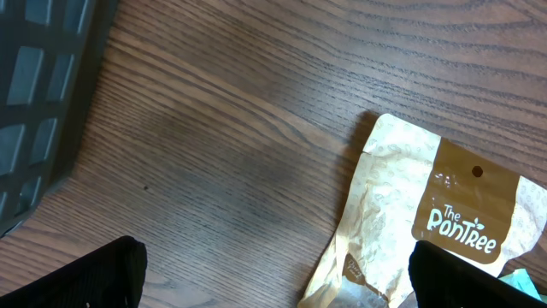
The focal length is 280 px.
Lining my fingers up with the tan Pantree snack bag near (432, 193) takes a sideways move of 9.9 cm right.
The forward distance from the fingertips along the gripper's pointing direction to the tan Pantree snack bag near (432, 193) is 7.4 cm.
